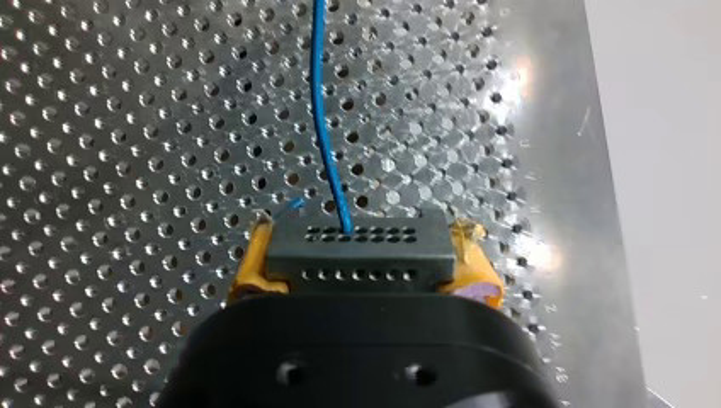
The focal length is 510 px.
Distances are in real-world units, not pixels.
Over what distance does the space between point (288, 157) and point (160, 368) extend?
0.149 metres

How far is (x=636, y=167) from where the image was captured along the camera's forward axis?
1.050ft

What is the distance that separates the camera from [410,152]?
1.017ft

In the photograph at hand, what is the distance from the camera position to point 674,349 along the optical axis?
0.321m

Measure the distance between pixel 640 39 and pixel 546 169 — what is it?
10.3 centimetres

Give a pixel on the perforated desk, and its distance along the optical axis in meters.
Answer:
(128, 128), 0.311 meters

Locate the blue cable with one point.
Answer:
[320, 109]

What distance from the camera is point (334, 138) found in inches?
12.23

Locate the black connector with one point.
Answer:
(357, 243)

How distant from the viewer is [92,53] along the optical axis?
31.3 centimetres

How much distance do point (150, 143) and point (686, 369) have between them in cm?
36.2

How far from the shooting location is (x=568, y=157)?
1.015ft

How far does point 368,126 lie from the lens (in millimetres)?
310

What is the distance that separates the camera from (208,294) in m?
0.312

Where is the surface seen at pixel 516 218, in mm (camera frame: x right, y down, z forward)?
(95, 5, 309)

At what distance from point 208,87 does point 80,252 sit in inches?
4.98

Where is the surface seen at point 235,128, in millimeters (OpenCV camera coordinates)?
(-75, -50, 311)
